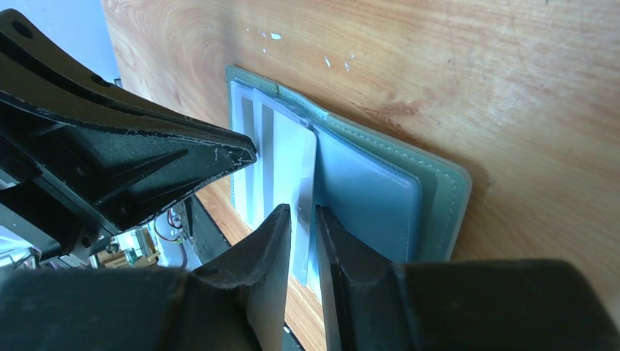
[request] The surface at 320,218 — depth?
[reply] approx. 4.8 inches
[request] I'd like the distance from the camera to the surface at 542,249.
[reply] approx. 3.2 inches
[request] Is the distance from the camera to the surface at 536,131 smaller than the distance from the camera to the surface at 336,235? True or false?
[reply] true
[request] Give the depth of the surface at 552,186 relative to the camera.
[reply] approx. 2.9 inches
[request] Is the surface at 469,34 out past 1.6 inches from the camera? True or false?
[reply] true
